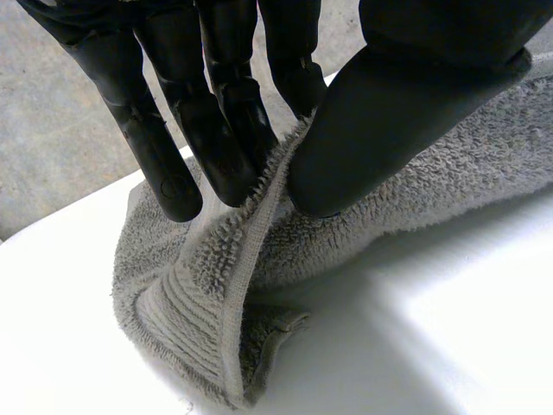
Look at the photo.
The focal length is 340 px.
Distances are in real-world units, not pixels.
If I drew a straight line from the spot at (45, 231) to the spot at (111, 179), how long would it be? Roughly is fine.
about 15cm
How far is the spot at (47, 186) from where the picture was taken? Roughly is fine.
about 60cm
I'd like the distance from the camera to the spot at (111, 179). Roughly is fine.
about 63cm
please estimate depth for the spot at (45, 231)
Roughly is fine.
about 52cm
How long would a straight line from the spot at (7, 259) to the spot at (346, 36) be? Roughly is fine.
about 71cm
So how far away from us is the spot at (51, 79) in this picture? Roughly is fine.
about 55cm
